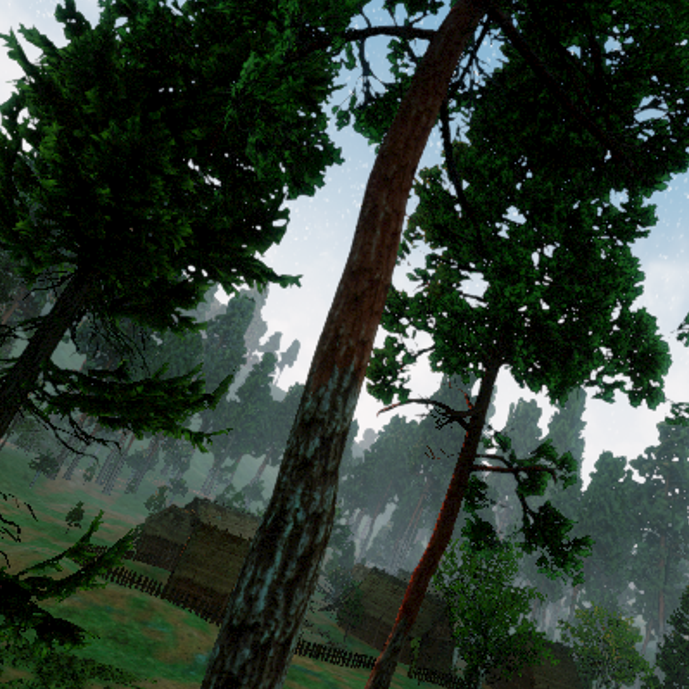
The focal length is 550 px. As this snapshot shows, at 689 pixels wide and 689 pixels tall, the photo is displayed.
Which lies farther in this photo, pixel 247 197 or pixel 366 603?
pixel 366 603

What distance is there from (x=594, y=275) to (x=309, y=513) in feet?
45.4

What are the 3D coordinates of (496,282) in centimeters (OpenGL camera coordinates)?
(452, 188, -1592)

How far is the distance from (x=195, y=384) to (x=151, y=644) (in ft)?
88.7

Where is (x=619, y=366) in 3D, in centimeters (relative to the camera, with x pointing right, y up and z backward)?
(994, -75, -1939)

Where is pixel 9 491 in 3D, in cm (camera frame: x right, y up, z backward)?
(-4205, -1826, -7357)

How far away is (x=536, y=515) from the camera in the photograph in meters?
20.9

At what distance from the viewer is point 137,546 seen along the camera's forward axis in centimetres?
6860

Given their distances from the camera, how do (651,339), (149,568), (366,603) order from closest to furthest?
(651,339) → (149,568) → (366,603)

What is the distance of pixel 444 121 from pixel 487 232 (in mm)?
5353

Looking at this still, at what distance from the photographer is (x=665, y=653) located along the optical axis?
74118 millimetres

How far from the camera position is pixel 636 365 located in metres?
16.1

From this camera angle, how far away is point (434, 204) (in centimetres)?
1895

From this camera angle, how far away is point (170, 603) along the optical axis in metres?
46.0

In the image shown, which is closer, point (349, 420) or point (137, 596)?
point (349, 420)

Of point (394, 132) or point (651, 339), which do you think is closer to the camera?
point (394, 132)

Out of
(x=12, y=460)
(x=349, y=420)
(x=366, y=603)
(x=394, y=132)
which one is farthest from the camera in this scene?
(x=12, y=460)

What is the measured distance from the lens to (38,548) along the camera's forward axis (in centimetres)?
5287

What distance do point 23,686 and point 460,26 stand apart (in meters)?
32.0

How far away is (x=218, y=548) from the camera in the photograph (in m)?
61.2

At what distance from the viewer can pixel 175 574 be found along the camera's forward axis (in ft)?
189

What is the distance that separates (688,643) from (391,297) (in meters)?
83.6

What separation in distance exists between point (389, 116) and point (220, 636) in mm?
11568
